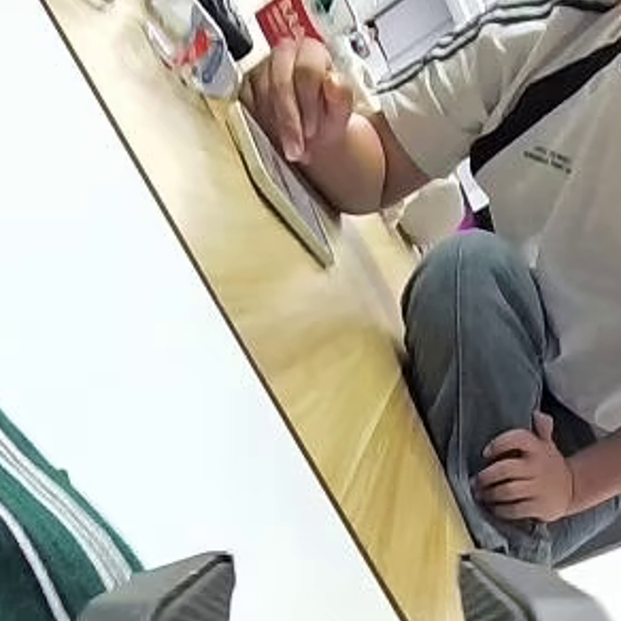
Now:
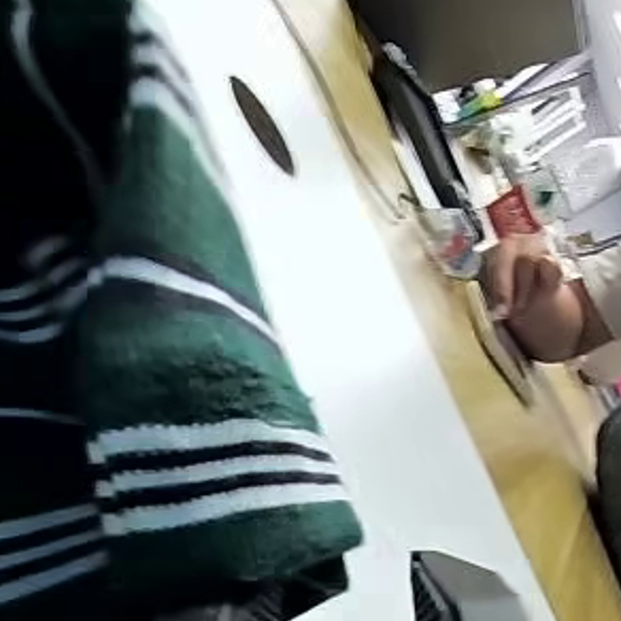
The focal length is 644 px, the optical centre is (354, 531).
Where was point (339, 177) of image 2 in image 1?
out of view
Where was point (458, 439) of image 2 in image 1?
[201, 310]
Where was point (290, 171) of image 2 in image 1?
out of view
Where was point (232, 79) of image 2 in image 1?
out of view
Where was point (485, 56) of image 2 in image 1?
out of view
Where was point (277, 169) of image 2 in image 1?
out of view
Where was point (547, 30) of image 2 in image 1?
out of view
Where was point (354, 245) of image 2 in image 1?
out of view
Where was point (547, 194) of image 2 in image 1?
out of view
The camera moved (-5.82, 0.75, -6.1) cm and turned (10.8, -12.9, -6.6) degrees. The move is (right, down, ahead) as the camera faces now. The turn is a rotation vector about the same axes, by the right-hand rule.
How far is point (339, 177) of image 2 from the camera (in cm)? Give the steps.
Same point in image 1: out of view, so can't triangulate
Depth ≈ 41.4 cm
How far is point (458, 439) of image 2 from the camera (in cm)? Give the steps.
Same point in image 1: (201, 310)
Lens distortion: small
Corrected for the turn = (201, 310) rotated by (-10.8, 12.9, 6.6) degrees = (370, 436)
Shift in x = 370 − 458 = -88 px
Pixels from centre = 370 − 354 = 16 px
Depth = (focal length × move right − pixels from centre × move ahead) ÷ shift = (644 × (-5.82) − 16 × (-6.1)) ÷ (-88) = (-3748.08 − (-97.6)) ÷ (-88) = -3650.48 ÷ (-88) = 41.5 cm
